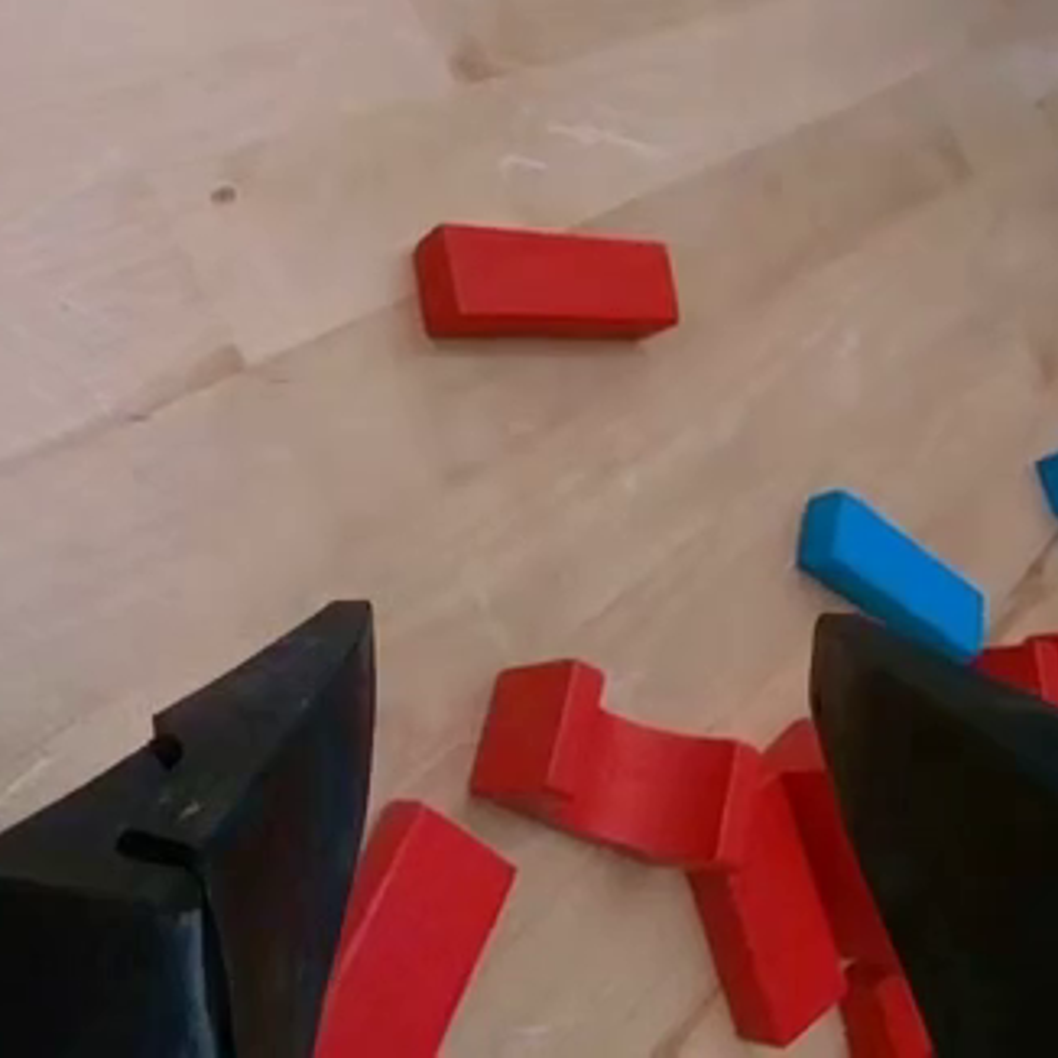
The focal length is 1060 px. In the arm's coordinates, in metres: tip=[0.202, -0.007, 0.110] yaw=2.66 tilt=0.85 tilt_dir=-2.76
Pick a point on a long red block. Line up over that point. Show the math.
Long red block: at (644, 787)
Where the gripper would land: (179, 713)
Offset right in the image ≈ 0.107 m
Offset up in the image ≈ -0.014 m
Image right, in the arm's axes = (cos(yaw), sin(yaw)) = (cos(2.66), sin(2.66)) = (-0.886, 0.463)
Image up, in the arm's axes = (-sin(yaw), cos(yaw)) = (-0.463, -0.886)
Move = offset right × image right + offset up × image up = 0.107 × (-0.886, 0.463) + (-0.014) × (-0.463, -0.886) = (-0.088, 0.062) m
Goal = tip + move = (0.202, -0.007) + (-0.088, 0.062) = (0.114, 0.055) m
Distance to move = √((-0.088)² + 0.062²) = 0.108 m
Lined up to begin with (within 0.02 m)? 0.108 ≥ 0.02, so no
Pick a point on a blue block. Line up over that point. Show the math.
Blue block: at (861, 553)
Where the gripper would land: (179, 713)
Offset right in the image ≈ 0.202 m
Offset up in the image ≈ 0.054 m
Image right, in the arm's axes = (cos(yaw), sin(yaw)) = (cos(2.66), sin(2.66)) = (-0.886, 0.463)
Image up, in the arm's axes = (-sin(yaw), cos(yaw)) = (-0.463, -0.886)
Move = offset right × image right + offset up × image up = 0.202 × (-0.886, 0.463) + 0.054 × (-0.463, -0.886) = (-0.204, 0.046) m
Goal = tip + move = (0.202, -0.007) + (-0.204, 0.046) = (-0.002, 0.039) m
Distance to move = √((-0.204)² + 0.046²) = 0.209 m
Lined up to begin with (within 0.02 m)? 0.209 ≥ 0.02, so no
